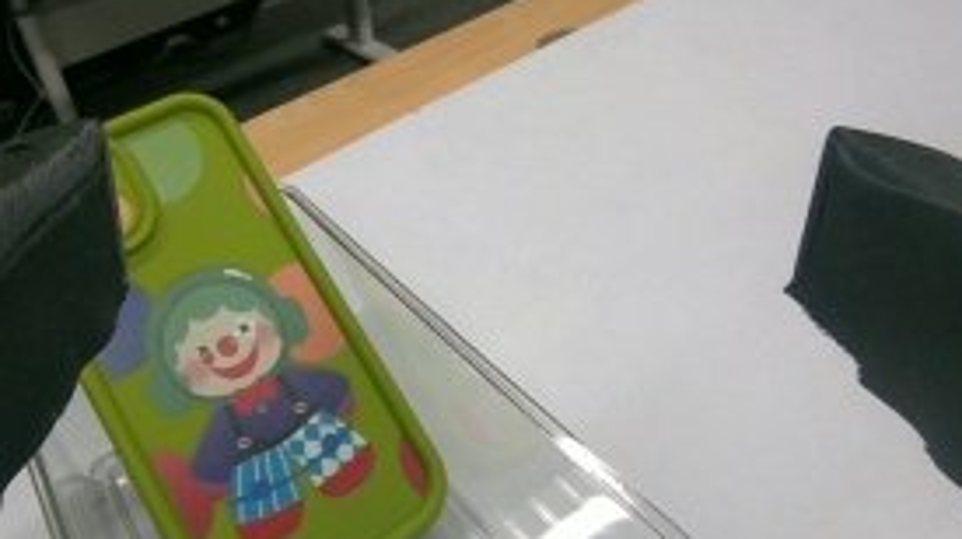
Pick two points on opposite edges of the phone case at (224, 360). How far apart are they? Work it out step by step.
Actual size ~ 7.3 cm
Edge pixels: (109, 431), (339, 290)
Apparent size = sqrt((339 - 109)**2 + (431 - 290)**2) = 270 px
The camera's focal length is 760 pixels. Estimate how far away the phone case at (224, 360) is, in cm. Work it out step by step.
Distance = focal length * actual size / apparent size = 760 * 7.3 / 270 = 20.5 cm
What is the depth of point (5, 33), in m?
1.51
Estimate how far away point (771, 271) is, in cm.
29.8
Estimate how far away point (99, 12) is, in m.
1.61
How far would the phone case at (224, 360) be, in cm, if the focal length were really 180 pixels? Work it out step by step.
Distance = focal length * actual size / apparent size = 180 * 7.3 / 270 = 4.9 cm
